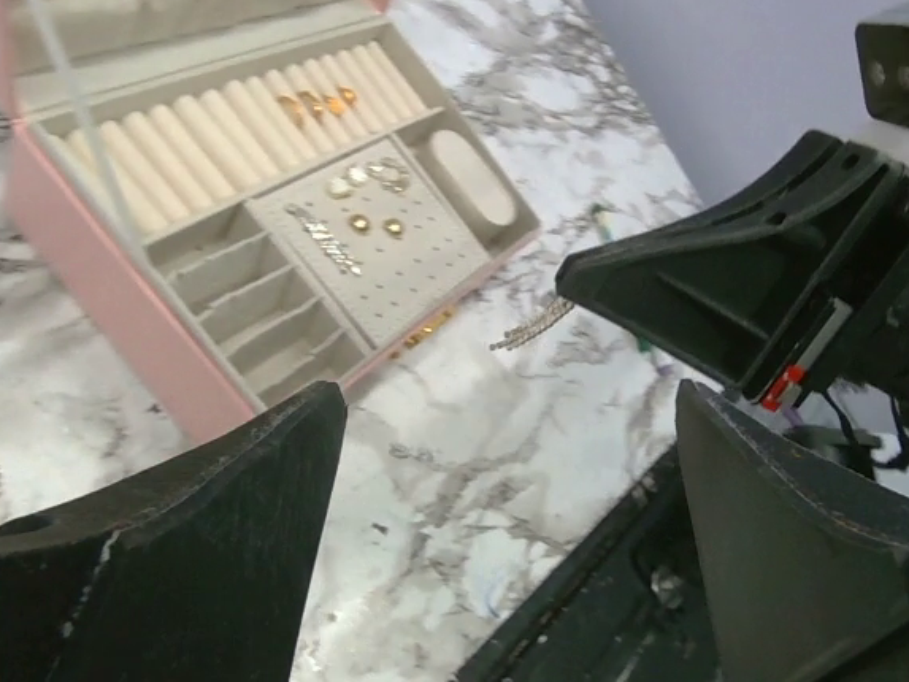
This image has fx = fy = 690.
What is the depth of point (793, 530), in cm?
8.2
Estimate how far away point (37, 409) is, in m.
0.314
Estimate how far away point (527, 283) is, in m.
0.546
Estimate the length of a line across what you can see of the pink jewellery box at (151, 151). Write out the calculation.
True size: about 23.9 cm
Opposite edges: (8, 209), (410, 49)
Size in pixels = sqrt((410 - 8)^2 + (209 - 49)^2) = 433 px
